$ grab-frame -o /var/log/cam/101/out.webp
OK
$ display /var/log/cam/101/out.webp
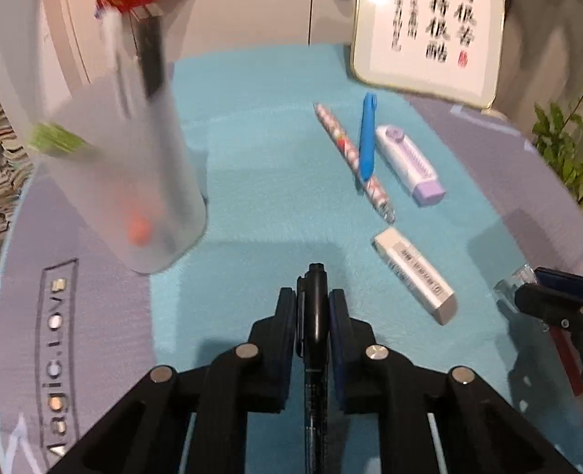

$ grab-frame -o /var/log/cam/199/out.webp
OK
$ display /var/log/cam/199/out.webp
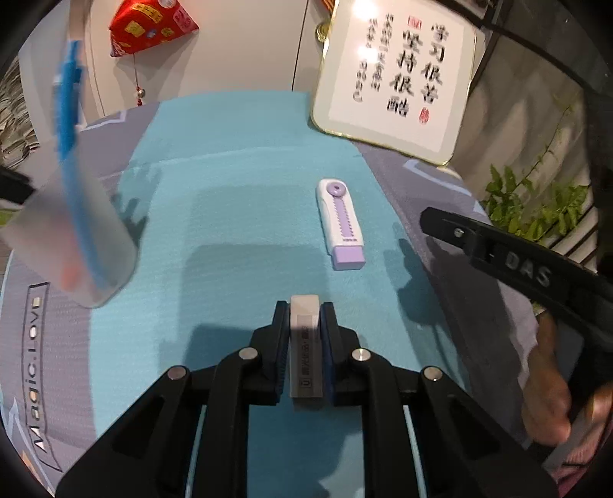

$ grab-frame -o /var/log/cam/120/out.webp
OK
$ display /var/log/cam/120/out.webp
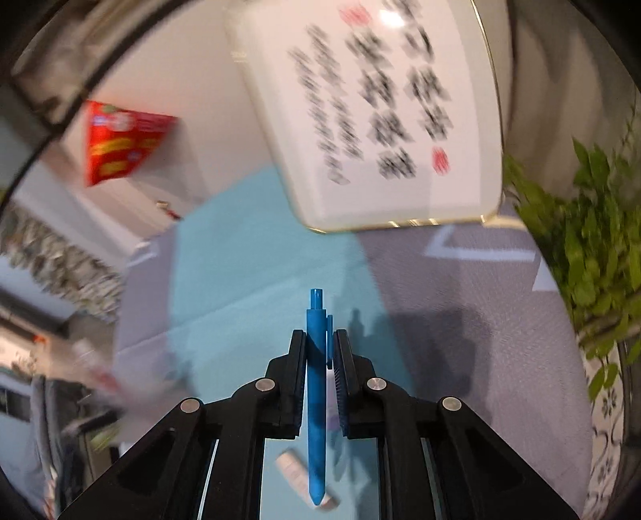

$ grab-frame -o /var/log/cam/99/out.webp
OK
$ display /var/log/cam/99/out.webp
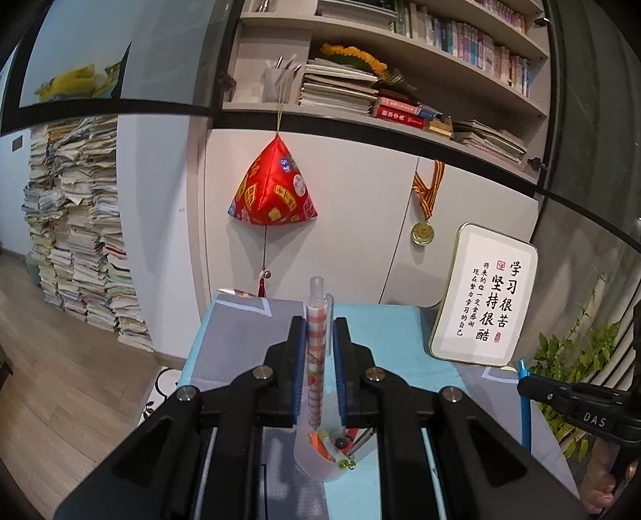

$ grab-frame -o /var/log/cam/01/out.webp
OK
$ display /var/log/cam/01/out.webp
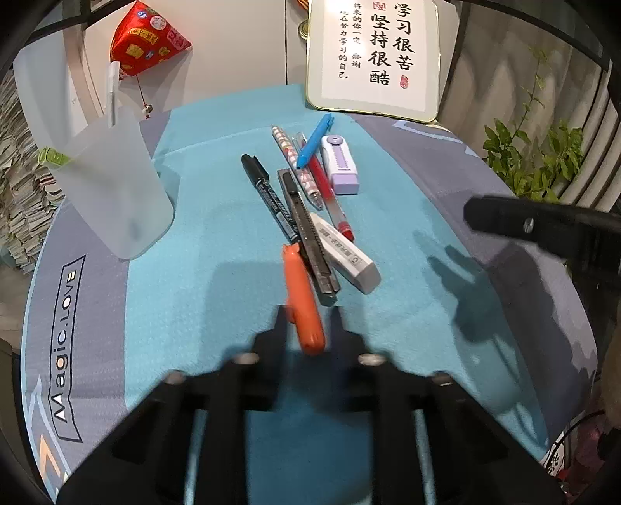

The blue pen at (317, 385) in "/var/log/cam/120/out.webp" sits 0.112 m from the camera.
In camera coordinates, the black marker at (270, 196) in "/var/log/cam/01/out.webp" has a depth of 0.171 m.
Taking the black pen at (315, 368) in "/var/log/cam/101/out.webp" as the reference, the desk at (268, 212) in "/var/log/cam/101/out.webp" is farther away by 0.079 m.
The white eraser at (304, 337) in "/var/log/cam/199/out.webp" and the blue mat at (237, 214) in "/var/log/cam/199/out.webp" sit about 0.102 m from each other.
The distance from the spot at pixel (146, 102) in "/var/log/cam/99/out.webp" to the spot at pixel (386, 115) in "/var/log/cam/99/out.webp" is 0.511 m.
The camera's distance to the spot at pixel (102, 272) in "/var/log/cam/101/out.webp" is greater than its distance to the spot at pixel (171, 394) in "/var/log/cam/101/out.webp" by 0.090 m.
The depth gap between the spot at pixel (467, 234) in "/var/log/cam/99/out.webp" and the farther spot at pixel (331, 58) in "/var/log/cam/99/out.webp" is 0.171 m.
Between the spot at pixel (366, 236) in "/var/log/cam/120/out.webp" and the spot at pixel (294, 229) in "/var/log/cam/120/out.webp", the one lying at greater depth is the spot at pixel (294, 229) in "/var/log/cam/120/out.webp".
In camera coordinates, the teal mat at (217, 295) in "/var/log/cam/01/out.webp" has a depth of 0.132 m.
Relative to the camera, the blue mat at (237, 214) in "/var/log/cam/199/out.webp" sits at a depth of 0.167 m.
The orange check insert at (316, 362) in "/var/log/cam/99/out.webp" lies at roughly 0.116 m from the camera.
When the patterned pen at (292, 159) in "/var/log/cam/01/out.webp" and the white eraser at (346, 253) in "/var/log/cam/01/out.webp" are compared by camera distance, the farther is the patterned pen.
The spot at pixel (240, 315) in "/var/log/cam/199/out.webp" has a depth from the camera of 0.128 m.
